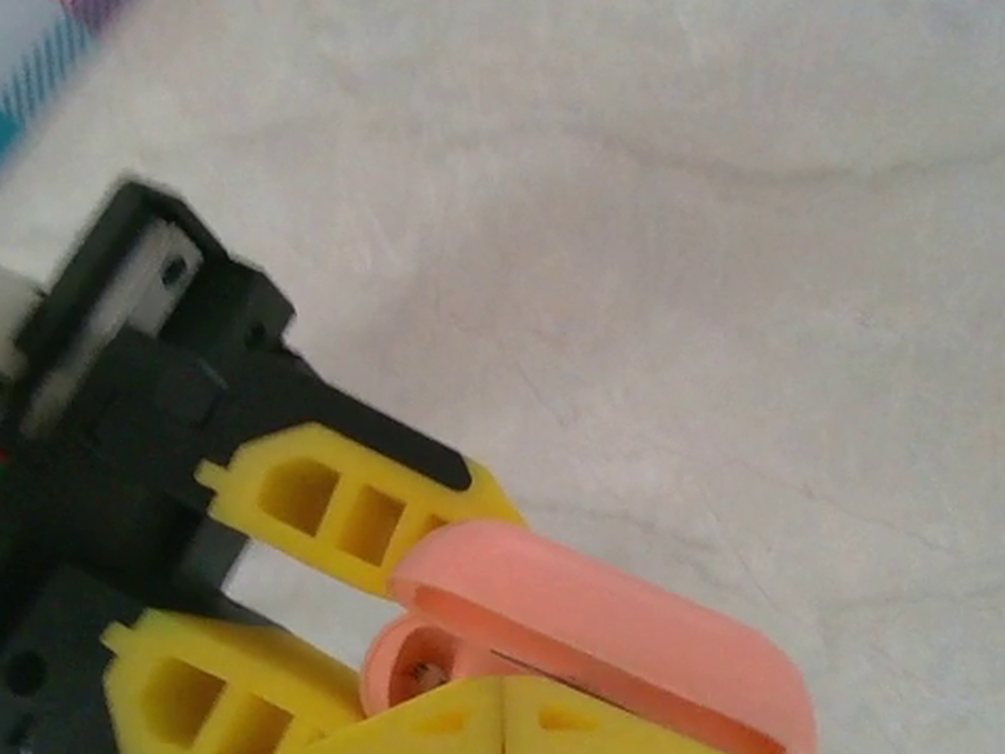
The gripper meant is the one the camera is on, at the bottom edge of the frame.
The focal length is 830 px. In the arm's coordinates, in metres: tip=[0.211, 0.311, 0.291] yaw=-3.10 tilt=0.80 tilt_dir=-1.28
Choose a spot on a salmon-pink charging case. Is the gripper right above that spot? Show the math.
Salmon-pink charging case: pixel (496, 597)
Where the gripper would land: (670, 686)
Gap right in the picture ~ -0.002 m
Gap up in the picture ~ 0.015 m
Picture right, in the arm's axes = (cos(yaw), sin(yaw)) = (cos(-3.10), sin(-3.10)) = (-0.999, -0.042)
Picture up, in the arm's axes = (-sin(yaw), cos(yaw)) = (0.042, -0.999)
Move = gap right * picture right + gap up * picture up = -0.002 * (-0.999, -0.042) + 0.015 * (0.042, -0.999) = (0.003, -0.015) m
Target = tip + move = (0.211, 0.311) + (0.003, -0.015) = (0.214, 0.296) m
Length of the move = sqrt(0.003**2 + (-0.015)**2) = 0.015 m
Lined up (within 0.02 m)? 0.015 < 0.02, so yes
